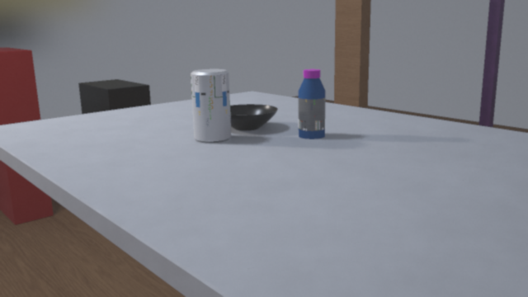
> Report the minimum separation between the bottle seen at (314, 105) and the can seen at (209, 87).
~4.8 inches
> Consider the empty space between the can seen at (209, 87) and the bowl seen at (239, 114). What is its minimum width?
~0.4 inches
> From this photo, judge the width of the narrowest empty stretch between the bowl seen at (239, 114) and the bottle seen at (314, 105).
~2.3 inches
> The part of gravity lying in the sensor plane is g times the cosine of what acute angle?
~14 degrees
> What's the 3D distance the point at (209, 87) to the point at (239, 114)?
~7.4 inches
